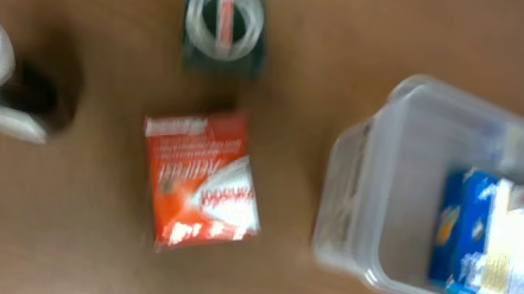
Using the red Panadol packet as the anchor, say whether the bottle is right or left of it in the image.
left
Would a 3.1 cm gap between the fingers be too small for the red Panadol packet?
yes
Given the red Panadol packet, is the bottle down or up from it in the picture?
up
